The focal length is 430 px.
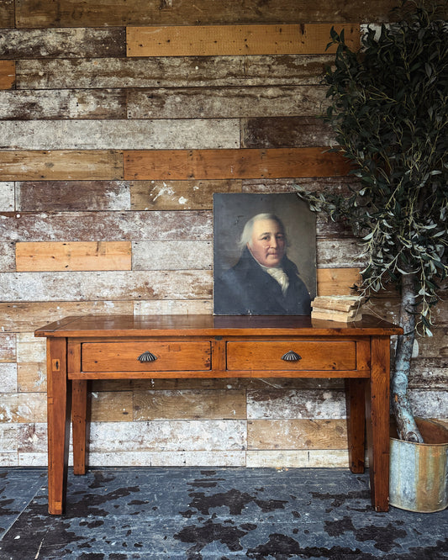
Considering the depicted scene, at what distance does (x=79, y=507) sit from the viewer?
2.06m

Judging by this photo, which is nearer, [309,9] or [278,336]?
[278,336]

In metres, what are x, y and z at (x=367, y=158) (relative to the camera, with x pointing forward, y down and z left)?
(2.21, -0.63, -0.75)

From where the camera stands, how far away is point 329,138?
98.7 inches

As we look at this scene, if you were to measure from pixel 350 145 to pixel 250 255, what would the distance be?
81 centimetres

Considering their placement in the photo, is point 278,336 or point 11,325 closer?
point 278,336

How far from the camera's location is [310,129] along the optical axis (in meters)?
2.51

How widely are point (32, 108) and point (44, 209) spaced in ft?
1.96

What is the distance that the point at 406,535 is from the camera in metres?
1.85

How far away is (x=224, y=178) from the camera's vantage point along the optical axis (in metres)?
2.51

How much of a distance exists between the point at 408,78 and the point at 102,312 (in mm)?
2052

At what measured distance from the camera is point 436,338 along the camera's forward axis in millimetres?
2521

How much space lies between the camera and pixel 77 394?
2414 millimetres

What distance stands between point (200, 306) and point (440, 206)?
1405 millimetres

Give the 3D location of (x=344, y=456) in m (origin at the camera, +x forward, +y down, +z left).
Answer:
(2.49, 1.04, -0.70)

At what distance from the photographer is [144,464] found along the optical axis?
8.19 ft

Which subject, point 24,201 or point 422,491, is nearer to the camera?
point 422,491

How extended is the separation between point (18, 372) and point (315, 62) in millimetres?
2529

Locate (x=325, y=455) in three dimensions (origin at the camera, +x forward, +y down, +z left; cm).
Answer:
(249, 103, -60)

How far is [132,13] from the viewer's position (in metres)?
2.51

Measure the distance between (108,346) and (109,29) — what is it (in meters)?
1.87
